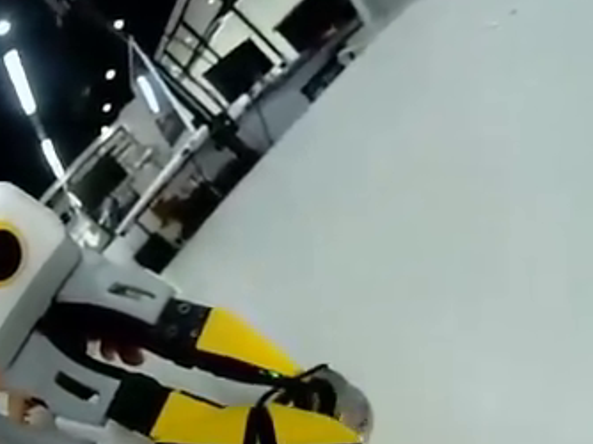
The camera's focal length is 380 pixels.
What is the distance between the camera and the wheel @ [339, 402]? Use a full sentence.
The camera is separated from the wheel @ [339, 402] by 12.8 centimetres.
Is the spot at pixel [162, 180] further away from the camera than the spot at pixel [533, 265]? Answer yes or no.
yes
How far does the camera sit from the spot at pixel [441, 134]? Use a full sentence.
The spot at pixel [441, 134] has a depth from the camera of 27.0 centimetres.
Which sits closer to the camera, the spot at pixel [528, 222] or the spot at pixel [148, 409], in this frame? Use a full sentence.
Between the spot at pixel [528, 222] and the spot at pixel [148, 409], the lens is nearest to the spot at pixel [148, 409].
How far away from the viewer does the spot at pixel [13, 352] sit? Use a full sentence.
Looking through the camera, the spot at pixel [13, 352] is about 12.6 centimetres away.
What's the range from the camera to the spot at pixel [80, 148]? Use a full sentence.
The spot at pixel [80, 148] lies at roughly 418.8 centimetres from the camera.
